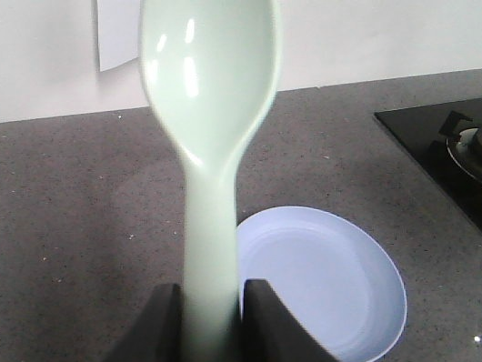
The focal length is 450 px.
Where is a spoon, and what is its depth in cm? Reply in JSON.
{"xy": [210, 52], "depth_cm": 13.1}
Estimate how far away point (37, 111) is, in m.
0.704
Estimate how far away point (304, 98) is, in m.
0.832
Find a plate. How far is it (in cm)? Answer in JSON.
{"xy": [337, 281], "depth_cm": 55.5}
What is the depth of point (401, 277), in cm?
57.8
